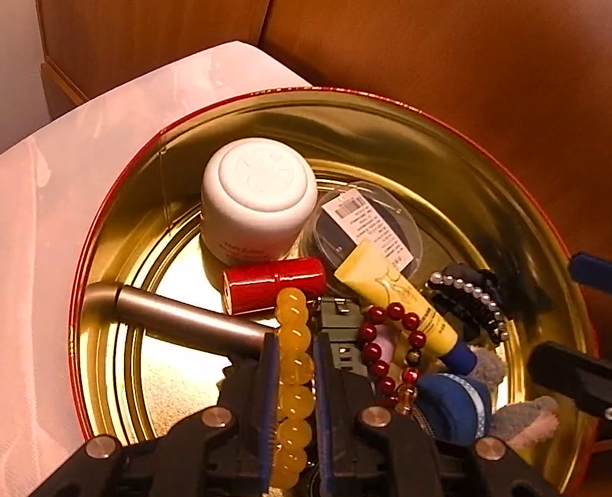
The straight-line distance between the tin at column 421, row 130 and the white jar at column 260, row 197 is 116mm.
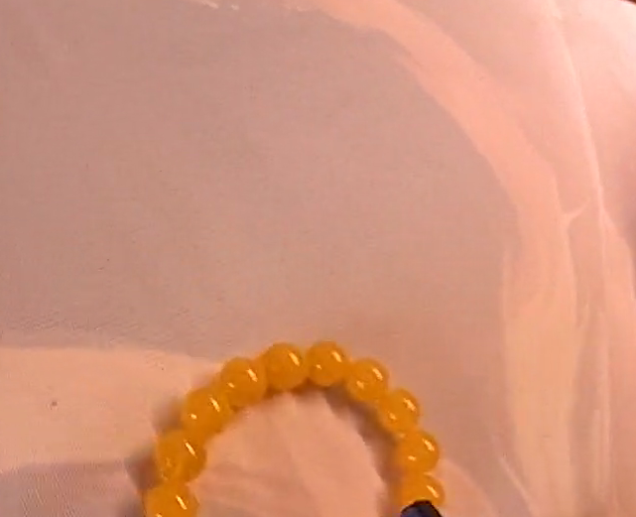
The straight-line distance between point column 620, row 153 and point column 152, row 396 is 269mm.
